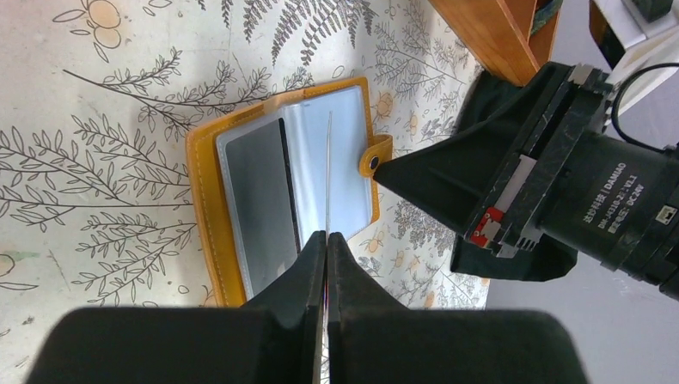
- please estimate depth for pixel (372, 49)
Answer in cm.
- ~24.9 cm
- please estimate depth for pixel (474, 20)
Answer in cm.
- ~30.6 cm
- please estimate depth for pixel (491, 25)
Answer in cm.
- ~30.8 cm
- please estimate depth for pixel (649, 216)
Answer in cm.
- ~15.5 cm
